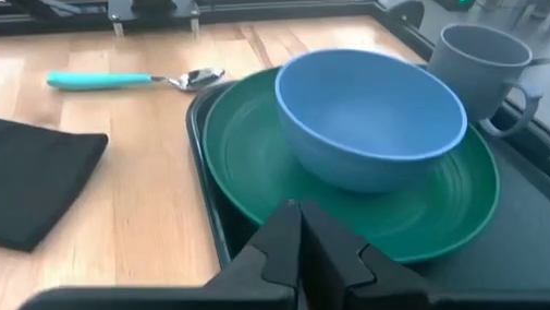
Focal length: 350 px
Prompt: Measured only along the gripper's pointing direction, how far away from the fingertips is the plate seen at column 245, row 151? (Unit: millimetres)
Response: approximately 212mm

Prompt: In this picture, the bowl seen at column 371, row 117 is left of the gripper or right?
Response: right

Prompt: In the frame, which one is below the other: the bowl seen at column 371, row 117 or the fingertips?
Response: the fingertips

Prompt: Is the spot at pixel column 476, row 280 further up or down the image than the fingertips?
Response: down

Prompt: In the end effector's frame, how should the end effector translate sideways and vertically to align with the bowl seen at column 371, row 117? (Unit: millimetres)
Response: 89mm right and 26mm down

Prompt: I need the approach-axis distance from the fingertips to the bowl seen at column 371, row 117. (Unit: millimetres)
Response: approximately 238mm

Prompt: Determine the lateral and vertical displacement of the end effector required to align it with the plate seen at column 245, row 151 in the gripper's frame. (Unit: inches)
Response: 1.2in left and 2.0in down

